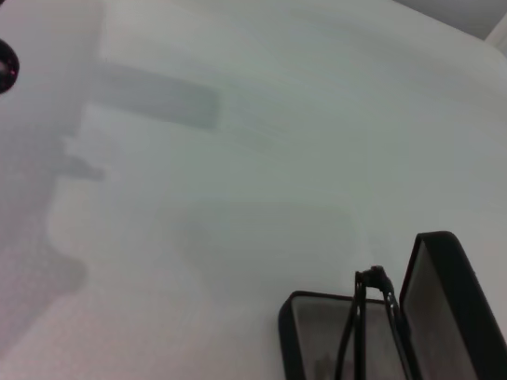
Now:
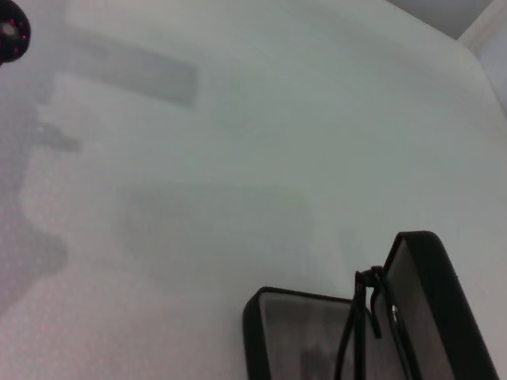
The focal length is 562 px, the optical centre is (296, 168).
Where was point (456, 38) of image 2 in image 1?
[483, 39]
